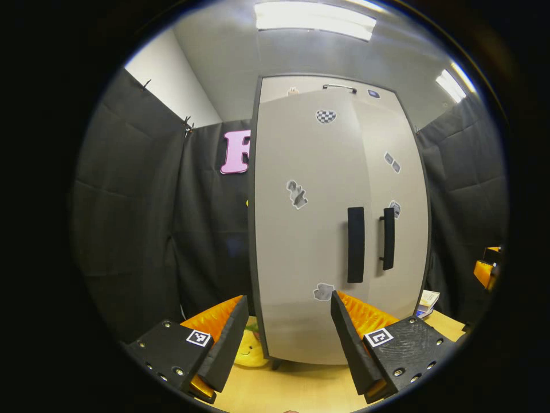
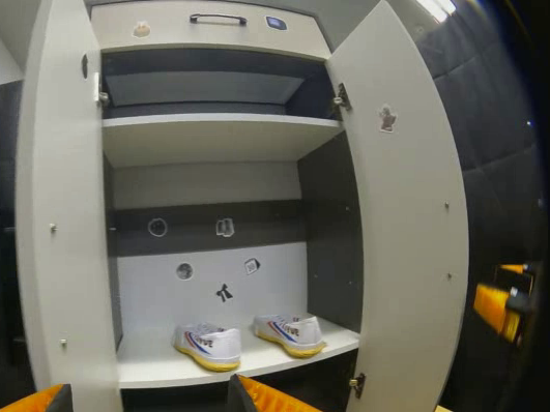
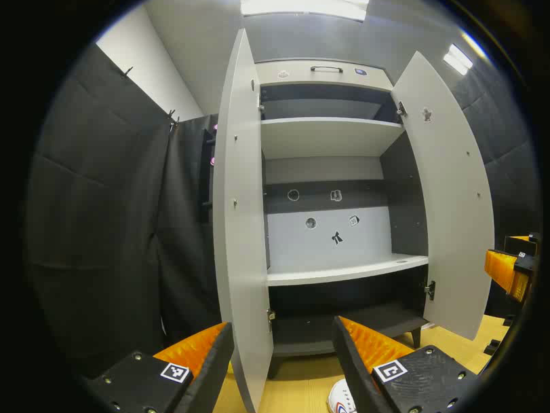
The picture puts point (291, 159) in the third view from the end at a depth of 226 mm.
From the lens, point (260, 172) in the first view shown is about 233 mm away.
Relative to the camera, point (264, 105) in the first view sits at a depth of 248 mm.
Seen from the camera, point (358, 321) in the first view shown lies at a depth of 82 mm.
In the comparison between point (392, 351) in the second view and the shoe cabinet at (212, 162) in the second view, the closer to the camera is point (392, 351) in the second view.
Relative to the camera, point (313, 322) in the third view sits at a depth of 542 mm.
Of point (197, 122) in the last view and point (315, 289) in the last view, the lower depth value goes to point (315, 289) in the last view.
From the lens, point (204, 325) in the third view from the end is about 83 mm away.
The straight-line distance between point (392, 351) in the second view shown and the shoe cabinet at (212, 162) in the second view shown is 629 mm.
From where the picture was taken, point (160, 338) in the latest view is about 763 mm away.
